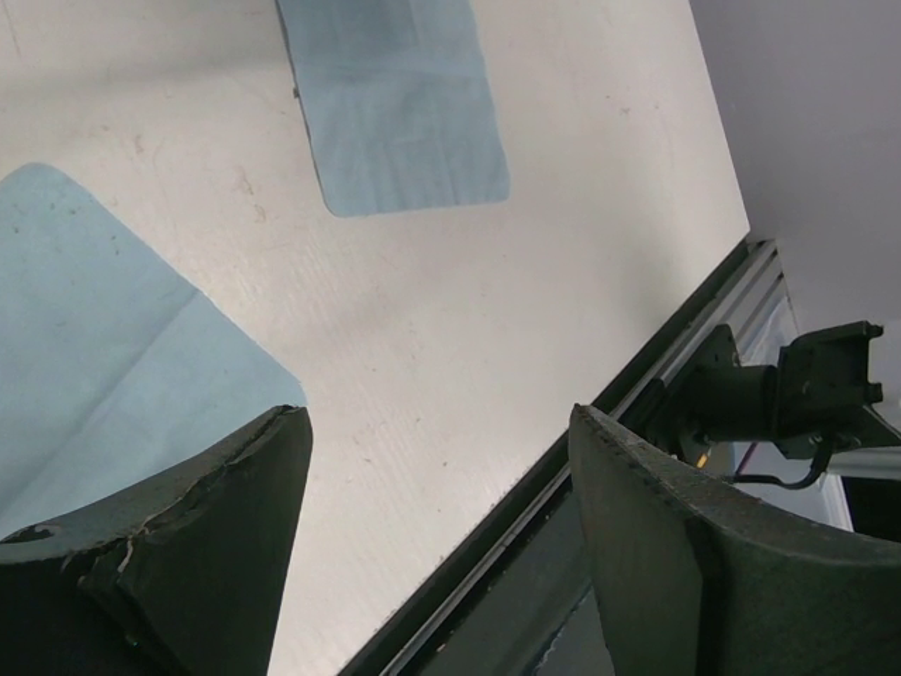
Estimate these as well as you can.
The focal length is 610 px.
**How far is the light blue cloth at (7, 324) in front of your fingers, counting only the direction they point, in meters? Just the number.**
0.045

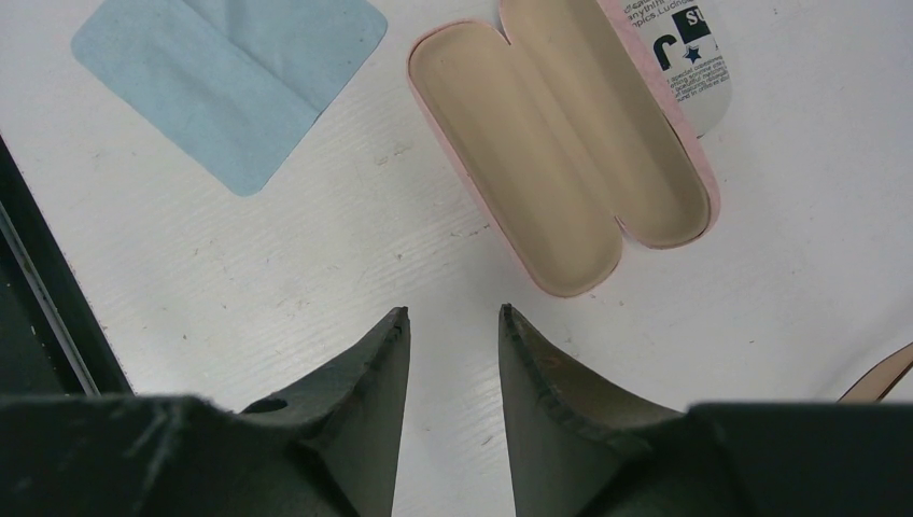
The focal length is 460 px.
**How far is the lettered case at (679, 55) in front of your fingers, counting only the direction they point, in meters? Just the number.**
0.140

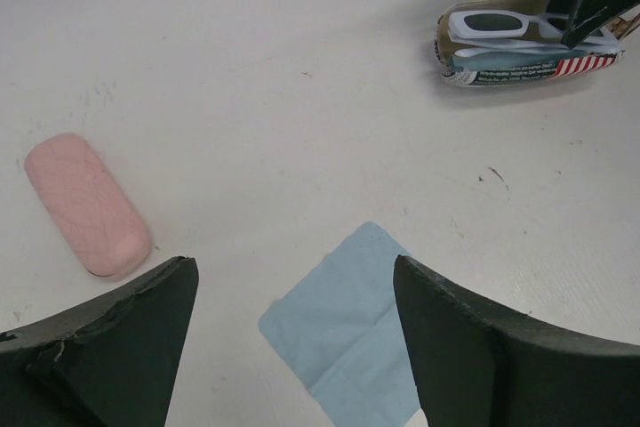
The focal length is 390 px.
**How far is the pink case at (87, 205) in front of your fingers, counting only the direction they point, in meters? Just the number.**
0.140

